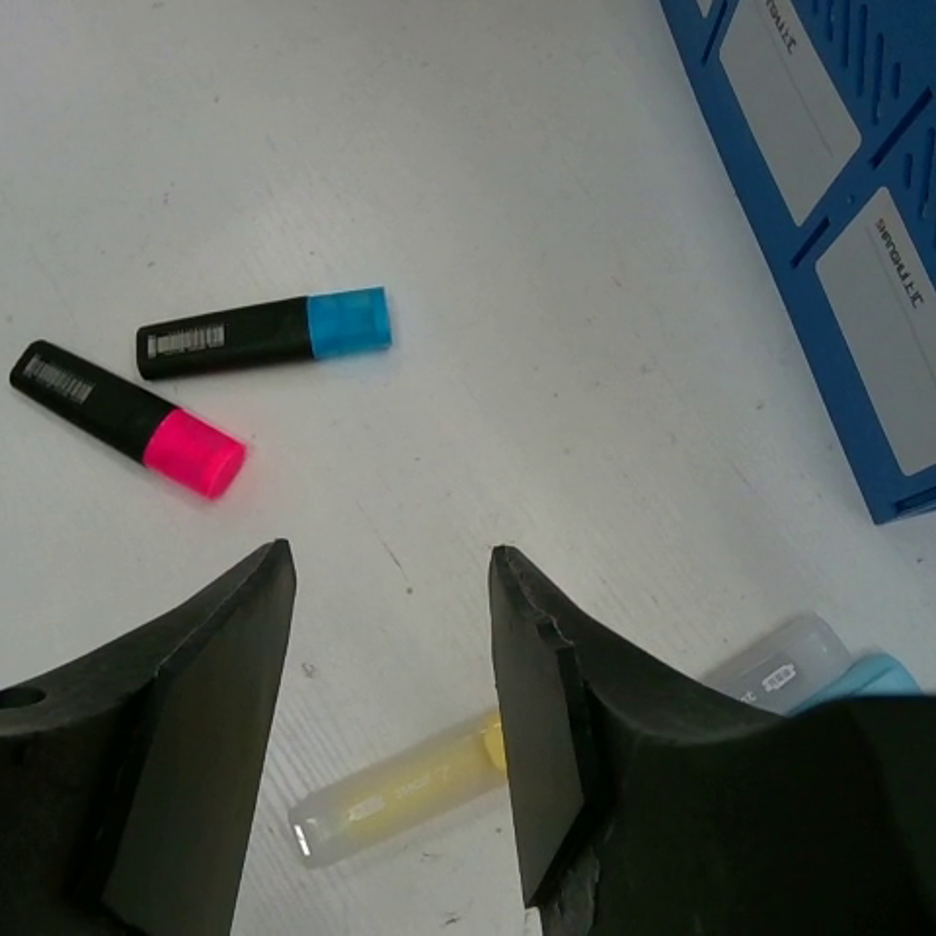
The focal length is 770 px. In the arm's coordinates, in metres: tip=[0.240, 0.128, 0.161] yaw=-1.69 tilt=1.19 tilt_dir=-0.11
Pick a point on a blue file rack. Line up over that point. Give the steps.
Blue file rack: at (890, 254)
Spot straight below the gripper: (416, 637)
Gap right in the image ≈ 0.155 m
Gap up in the image ≈ 0.115 m
Image right, in the arm's axes = (cos(yaw), sin(yaw)) = (cos(-1.69), sin(-1.69)) = (-0.119, -0.993)
Image up, in the arm's axes = (-sin(yaw), cos(yaw)) = (0.993, -0.119)
Move = gap right · image right + gap up · image up = 0.155 · (-0.119, -0.993) + 0.115 · (0.993, -0.119) = (0.096, -0.168) m
Target = tip + move = (0.240, 0.128) + (0.096, -0.168) = (0.336, -0.040) m
Distance to move = √(0.096² + (-0.168)²) = 0.193 m
Lined up already (within 0.02 m)? 0.193 ≥ 0.02, so no
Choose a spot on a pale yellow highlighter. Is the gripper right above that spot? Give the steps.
Pale yellow highlighter: at (392, 796)
Spot straight below the gripper: (416, 637)
Gap right in the image ≈ -0.007 m
Gap up in the image ≈ -0.055 m
Image right, in the arm's axes = (cos(yaw), sin(yaw)) = (cos(-1.69), sin(-1.69)) = (-0.119, -0.993)
Image up, in the arm's axes = (-sin(yaw), cos(yaw)) = (0.993, -0.119)
Move = gap right · image right + gap up · image up = -0.007 · (-0.119, -0.993) + (-0.055) · (0.993, -0.119) = (-0.054, 0.013) m
Target = tip + move = (0.240, 0.128) + (-0.054, 0.013) = (0.186, 0.141) m
Distance to move = √((-0.054)² + 0.013²) = 0.056 m
Lined up (within 0.02 m)? 0.056 ≥ 0.02, so no
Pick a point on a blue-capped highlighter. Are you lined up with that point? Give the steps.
Blue-capped highlighter: at (266, 330)
Spot straight below the gripper: (416, 637)
Gap right in the image ≈ -0.062 m
Gap up in the image ≈ 0.121 m
Image right, in the arm's axes = (cos(yaw), sin(yaw)) = (cos(-1.69), sin(-1.69)) = (-0.119, -0.993)
Image up, in the arm's axes = (-sin(yaw), cos(yaw)) = (0.993, -0.119)
Move = gap right · image right + gap up · image up = -0.062 · (-0.119, -0.993) + 0.121 · (0.993, -0.119) = (0.128, 0.047) m
Target = tip + move = (0.240, 0.128) + (0.128, 0.047) = (0.368, 0.175) m
Distance to move = √(0.128² + 0.047²) = 0.136 m
Lined up (within 0.02 m)? 0.136 ≥ 0.02, so no
